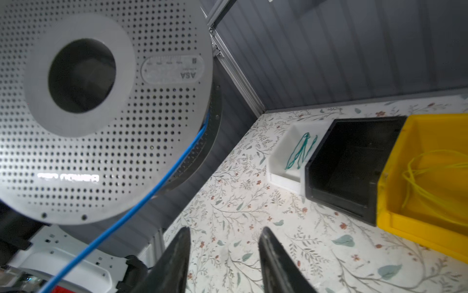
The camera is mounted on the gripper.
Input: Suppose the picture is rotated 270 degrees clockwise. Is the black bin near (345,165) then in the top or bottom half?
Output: top
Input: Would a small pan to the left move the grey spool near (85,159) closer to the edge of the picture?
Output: no
